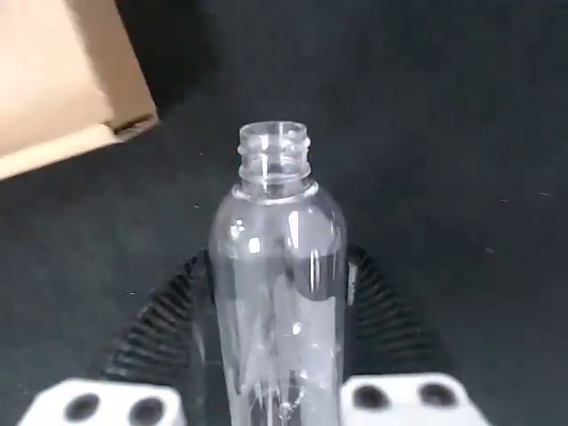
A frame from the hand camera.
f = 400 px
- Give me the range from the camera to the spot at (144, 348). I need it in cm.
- 9.2 centimeters
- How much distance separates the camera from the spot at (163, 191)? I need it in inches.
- 7.7 inches
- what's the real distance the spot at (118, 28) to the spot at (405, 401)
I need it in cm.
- 16.2 centimeters
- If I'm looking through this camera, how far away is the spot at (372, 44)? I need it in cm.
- 17.3 centimeters
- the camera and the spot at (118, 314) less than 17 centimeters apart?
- No
